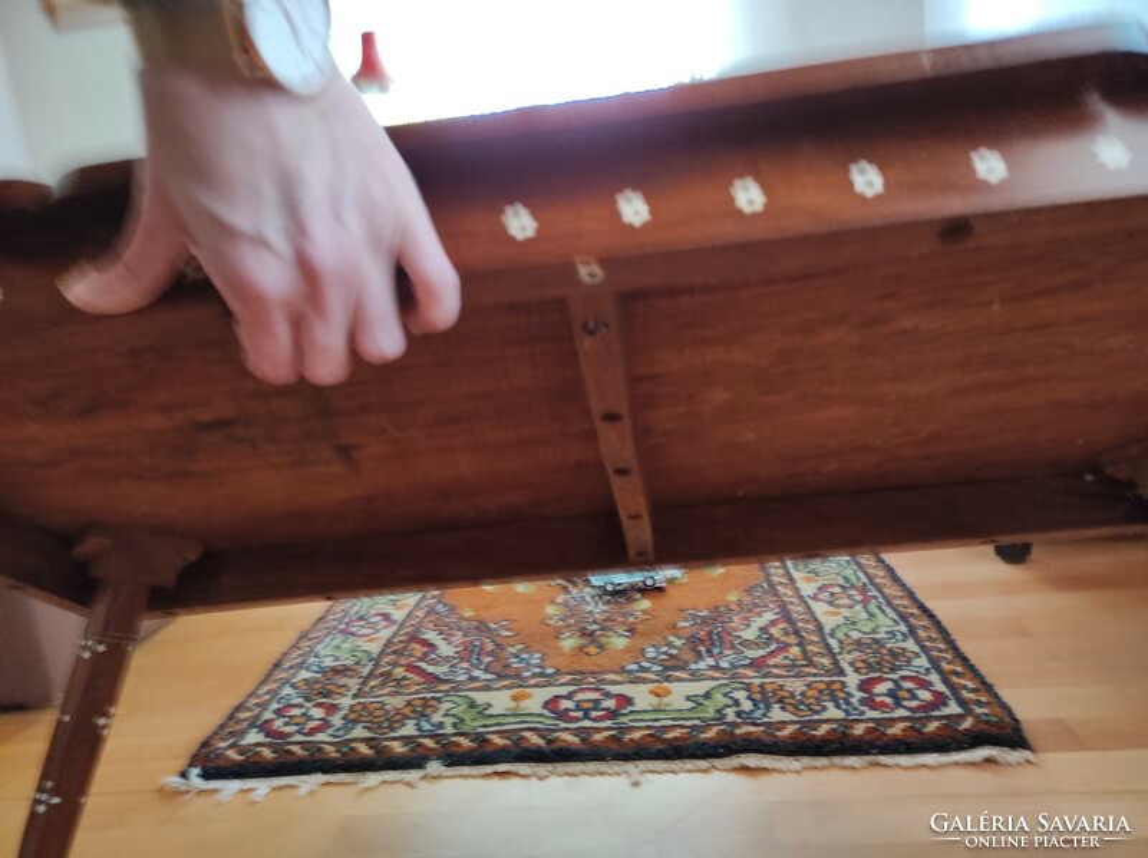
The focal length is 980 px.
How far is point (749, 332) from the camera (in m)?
1.278
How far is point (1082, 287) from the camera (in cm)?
124.2
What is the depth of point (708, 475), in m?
1.558
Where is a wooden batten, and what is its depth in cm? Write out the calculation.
Pixel: (613, 413)
Endpoints: (587, 287), (642, 560)
Size in the image = √((642 − 587)² + (560 − 287)²) = 278 px
Physical size ≈ 36.0 cm
Depth = focal length × physical size / size in the image = 980 × 36.0 / 278 = 126.9 cm
